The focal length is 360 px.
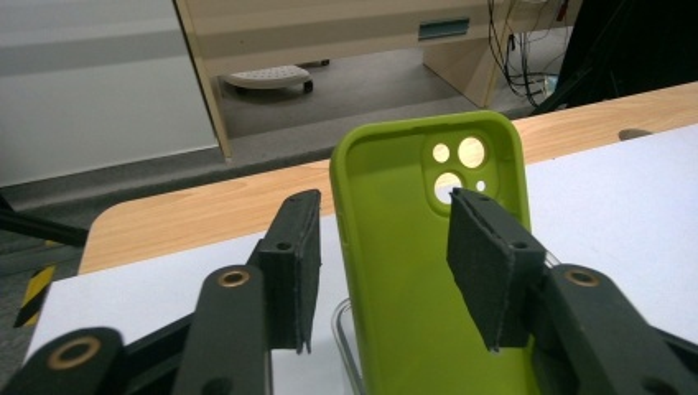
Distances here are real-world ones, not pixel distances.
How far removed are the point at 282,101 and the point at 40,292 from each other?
115.5 centimetres

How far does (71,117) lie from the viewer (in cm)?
110.2

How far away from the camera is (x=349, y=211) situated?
4.99 inches

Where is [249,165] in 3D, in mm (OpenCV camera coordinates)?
(-381, -121, 1355)

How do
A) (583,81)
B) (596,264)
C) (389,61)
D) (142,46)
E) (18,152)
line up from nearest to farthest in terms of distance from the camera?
(596,264)
(142,46)
(18,152)
(583,81)
(389,61)

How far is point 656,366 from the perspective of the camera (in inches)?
1.83

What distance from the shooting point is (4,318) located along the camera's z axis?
0.952m

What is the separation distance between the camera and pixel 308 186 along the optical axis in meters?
0.336

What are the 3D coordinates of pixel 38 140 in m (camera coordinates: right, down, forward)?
(-0.979, -0.178, 1.115)

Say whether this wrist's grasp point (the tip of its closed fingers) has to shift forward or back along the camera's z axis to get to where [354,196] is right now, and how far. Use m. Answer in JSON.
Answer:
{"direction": "forward", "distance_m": 0.019}

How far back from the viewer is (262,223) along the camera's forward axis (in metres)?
0.301

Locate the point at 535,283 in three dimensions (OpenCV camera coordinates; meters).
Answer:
(0.037, 0.017, 0.071)

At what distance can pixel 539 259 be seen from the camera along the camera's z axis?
0.070m

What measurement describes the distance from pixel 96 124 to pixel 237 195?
43.66 inches

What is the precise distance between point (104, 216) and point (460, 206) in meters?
0.326

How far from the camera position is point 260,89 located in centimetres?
180.2

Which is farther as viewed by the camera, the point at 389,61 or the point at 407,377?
the point at 389,61

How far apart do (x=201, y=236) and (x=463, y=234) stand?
0.250 m

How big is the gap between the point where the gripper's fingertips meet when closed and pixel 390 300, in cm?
4.1

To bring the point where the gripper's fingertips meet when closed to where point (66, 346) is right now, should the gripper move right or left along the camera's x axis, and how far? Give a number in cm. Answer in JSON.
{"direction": "left", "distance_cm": 5.2}

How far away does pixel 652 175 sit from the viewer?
0.309 m

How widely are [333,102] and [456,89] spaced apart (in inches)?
24.66

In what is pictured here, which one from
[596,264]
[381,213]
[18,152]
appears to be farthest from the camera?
[18,152]

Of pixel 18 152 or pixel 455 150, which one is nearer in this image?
pixel 455 150

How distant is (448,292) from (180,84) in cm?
122.8

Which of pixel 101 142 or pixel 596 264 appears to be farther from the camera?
pixel 101 142

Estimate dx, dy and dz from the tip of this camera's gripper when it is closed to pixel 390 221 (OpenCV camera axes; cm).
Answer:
(0.6, 0.2, 2.4)
